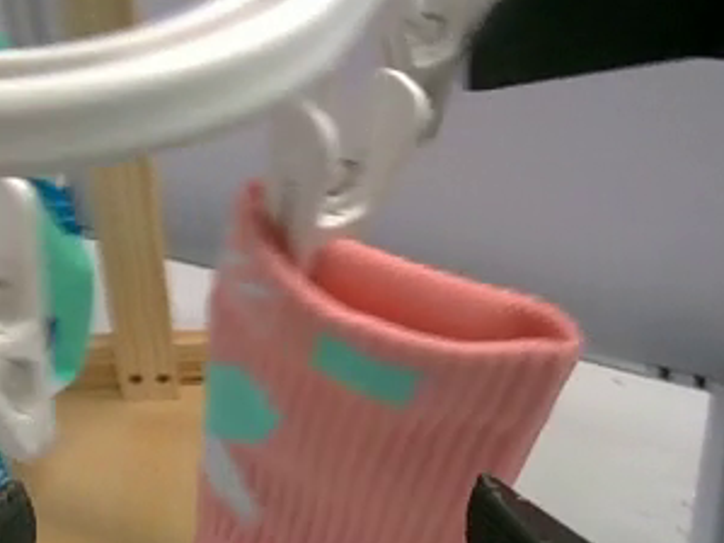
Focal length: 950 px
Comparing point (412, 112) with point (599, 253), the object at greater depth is point (599, 253).
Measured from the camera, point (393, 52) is 24 centimeters away.
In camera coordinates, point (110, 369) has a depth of 76 centimeters.
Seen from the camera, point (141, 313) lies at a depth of 72 centimeters.
